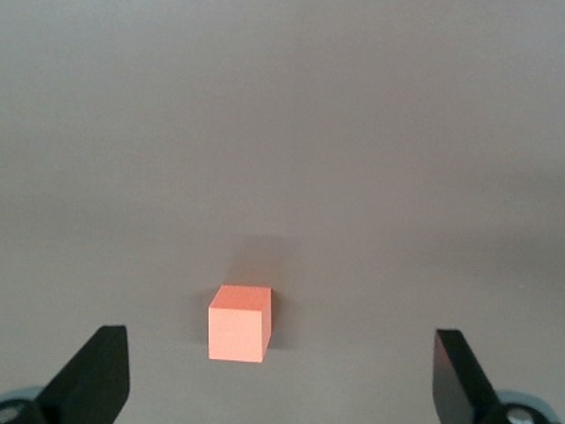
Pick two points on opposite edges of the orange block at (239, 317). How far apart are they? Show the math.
True size ≈ 8.3 cm
Edge pixels: (239, 286), (239, 361)
Apparent size = 361 − 286 = 75 px
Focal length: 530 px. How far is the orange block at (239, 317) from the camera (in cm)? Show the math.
Distance from the camera = focal length × true size ÷ apparent size = 530 × 8.3 ÷ 75 = 58.7 cm
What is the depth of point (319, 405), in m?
0.657
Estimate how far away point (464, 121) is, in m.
0.571
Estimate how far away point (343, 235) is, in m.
0.608
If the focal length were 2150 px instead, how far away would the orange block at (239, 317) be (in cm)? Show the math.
Distance from the camera = focal length × true size ÷ apparent size = 2150 × 8.3 ÷ 75 = 237.9 cm
